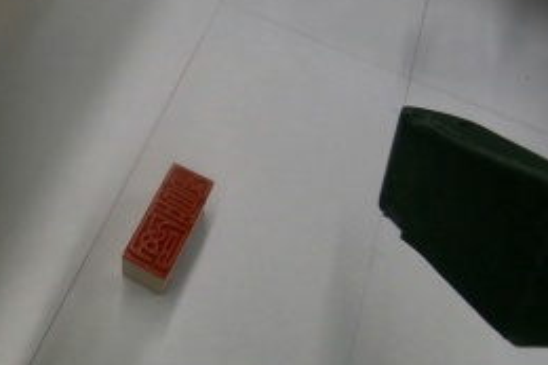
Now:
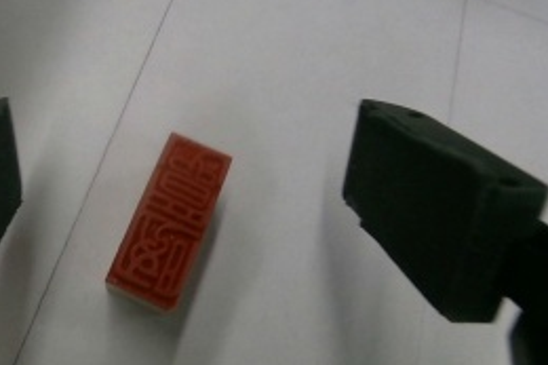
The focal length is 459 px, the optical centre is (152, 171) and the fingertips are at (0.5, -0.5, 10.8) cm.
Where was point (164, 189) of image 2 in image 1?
[166, 199]
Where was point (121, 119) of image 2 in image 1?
[140, 155]
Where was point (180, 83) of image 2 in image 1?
[184, 131]
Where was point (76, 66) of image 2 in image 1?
[111, 117]
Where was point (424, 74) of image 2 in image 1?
[373, 137]
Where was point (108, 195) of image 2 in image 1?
[128, 206]
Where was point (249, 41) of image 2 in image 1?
[238, 105]
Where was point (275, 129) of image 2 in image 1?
[252, 169]
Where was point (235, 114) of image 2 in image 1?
[223, 156]
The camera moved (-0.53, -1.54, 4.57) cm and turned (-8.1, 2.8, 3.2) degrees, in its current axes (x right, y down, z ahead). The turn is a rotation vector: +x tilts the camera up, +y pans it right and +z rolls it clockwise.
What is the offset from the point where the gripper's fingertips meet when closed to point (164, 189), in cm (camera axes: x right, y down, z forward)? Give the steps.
In image 1: (166, 199)
Lens distortion: small
With the camera's turn undone = (166, 199) rotated by (8.1, -2.8, -3.2) degrees = (143, 134)
Disparity in y = 134 − 189 = -55 px
Pixels from centre = 134 − 171 = -37 px
Depth = (focal length × move down − pixels from centre × move ahead) / disparity = (459 × (-1.54) − (-37) × 4.57) / (-55) = (-706.86 − (-169.09)) / (-55) = -537.77 / (-55) = 9.8 cm
Right of the camera = (x − centre x) × depth / focal length = (164 − 152) × 9.8 / 459 = 0.3 cm
Down from the camera = (y − centre y) × depth / focal length = (189 − 171) × 9.8 / 459 = 0.4 cm
Offset = (right, down, depth) − fingertips = (0.3, 0.4, 9.8) − (0.5, -0.5, 10.8) = (-0.2, 0.9, -1.0) cm
Between the fingers? yes
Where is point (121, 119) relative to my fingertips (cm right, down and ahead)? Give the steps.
In image 1: (140, 155)
Lens distortion: small
With the camera's turn undone = (140, 155) rotated by (8.1, -2.8, -3.2) degrees = (114, 91)
Disparity in y = 91 − 119 = -28 px
Pixels from centre = 91 − 171 = -80 px
Depth = (focal length × move down − pixels from centre × move ahead) / disparity = (459 × (-1.54) − (-80) × 4.57) / (-28) = (-706.86 − (-365.6)) / (-28) = -341.26 / (-28) = 12.2 cm
Right of the camera = (x − centre x) × depth / focal length = (121 − 152) × 12.2 / 459 = -0.8 cm
Down from the camera = (y − centre y) × depth / focal length = (119 − 171) × 12.2 / 459 = -1.4 cm
Offset = (right, down, depth) − fingertips = (-0.8, -1.4, 12.2) − (0.5, -0.5, 10.8) = (-1.3, -0.9, 1.4) cm
Between the fingers? no
